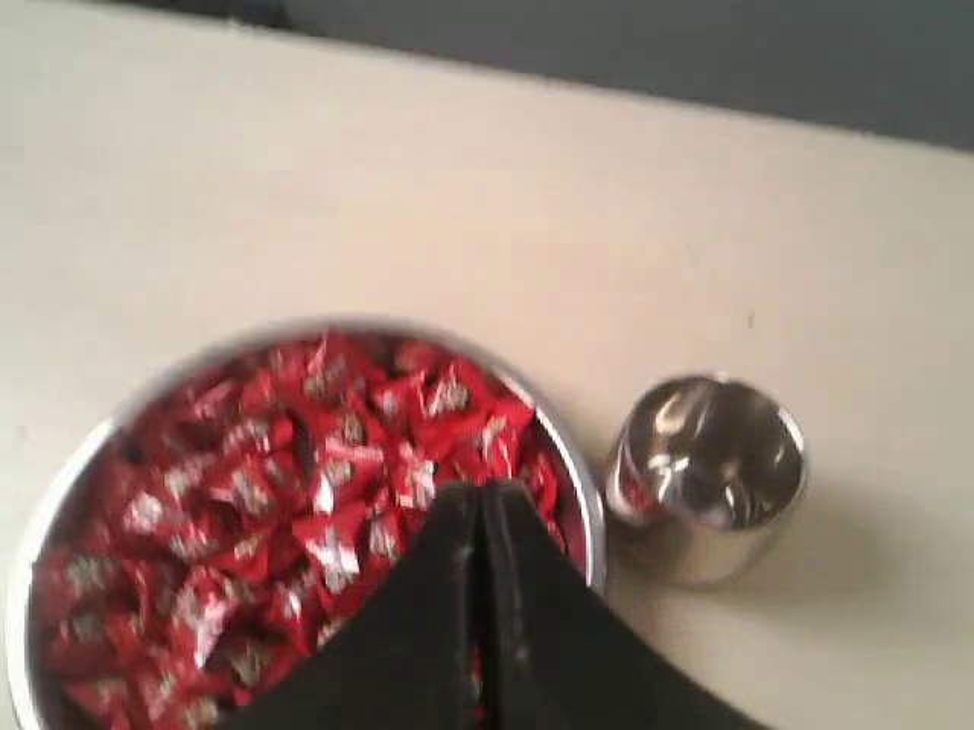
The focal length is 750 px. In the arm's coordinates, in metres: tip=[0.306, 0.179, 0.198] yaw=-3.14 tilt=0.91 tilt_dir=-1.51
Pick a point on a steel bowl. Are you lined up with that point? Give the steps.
Steel bowl: at (583, 505)
Going straight down, the gripper lands at: (506, 696)
Error right in the image ≈ 0.033 m
Error up in the image ≈ 0.068 m
Image right, in the arm's axes = (cos(yaw), sin(yaw)) = (cos(-3.14), sin(-3.14)) = (-1.000, -0.002)
Image up, in the arm's axes = (-sin(yaw), cos(yaw)) = (0.002, -1.000)
Move = error right × image right + error up × image up = 0.033 × (-1.000, -0.002) + 0.068 × (0.002, -1.000) = (-0.033, -0.068) m
New position = tip + move = (0.306, 0.179) + (-0.033, -0.068) = (0.273, 0.111) m
Distance to move = √((-0.033)² + (-0.068)²) = 0.076 m
Lined up (within 0.02 m)? 0.076 ≥ 0.02, so no
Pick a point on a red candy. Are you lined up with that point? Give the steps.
Red candy: at (265, 495)
Going straight down, the gripper lands at: (506, 696)
Error right in the image ≈ -0.104 m
Error up in the image ≈ 0.075 m
Image right, in the arm's axes = (cos(yaw), sin(yaw)) = (cos(-3.14), sin(-3.14)) = (-1.000, -0.002)
Image up, in the arm's axes = (-sin(yaw), cos(yaw)) = (0.002, -1.000)
Move = error right × image right + error up × image up = -0.104 × (-1.000, -0.002) + 0.075 × (0.002, -1.000) = (0.104, -0.075) m
New position = tip + move = (0.306, 0.179) + (0.104, -0.075) = (0.410, 0.104) m
Distance to move = √(0.104² + (-0.075)²) = 0.128 m
Lined up (within 0.02 m)? 0.128 ≥ 0.02, so no
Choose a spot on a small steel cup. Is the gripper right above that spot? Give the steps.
Small steel cup: at (705, 479)
Going straight down, the gripper lands at: (506, 696)
Error right in the image ≈ 0.087 m
Error up in the image ≈ 0.083 m
Image right, in the arm's axes = (cos(yaw), sin(yaw)) = (cos(-3.14), sin(-3.14)) = (-1.000, -0.002)
Image up, in the arm's axes = (-sin(yaw), cos(yaw)) = (0.002, -1.000)
Move = error right × image right + error up × image up = 0.087 × (-1.000, -0.002) + 0.083 × (0.002, -1.000) = (-0.087, -0.083) m
New position = tip + move = (0.306, 0.179) + (-0.087, -0.083) = (0.219, 0.096) m
Distance to move = √((-0.087)² + (-0.083)²) = 0.120 m
Lined up (within 0.02 m)? 0.120 ≥ 0.02, so no
